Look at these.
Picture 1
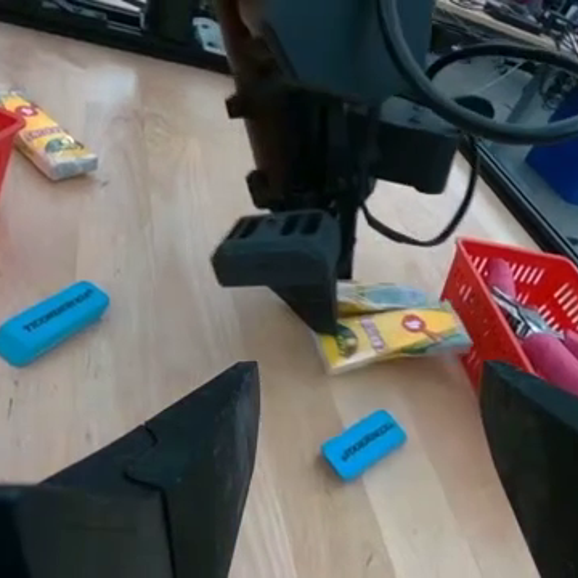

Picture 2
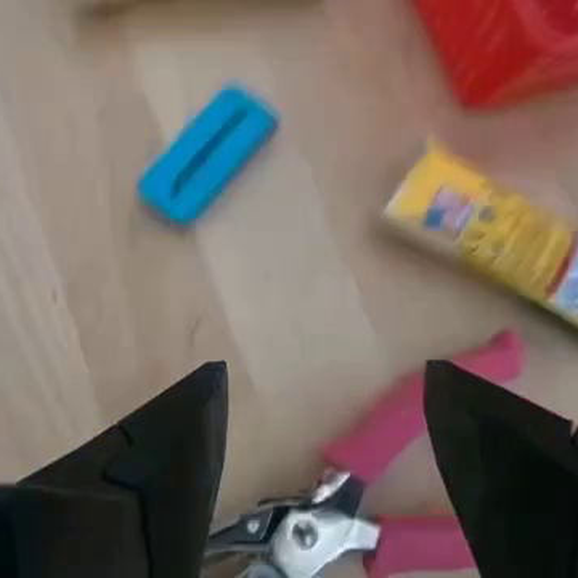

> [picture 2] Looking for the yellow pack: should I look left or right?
right
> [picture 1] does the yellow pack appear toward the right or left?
left
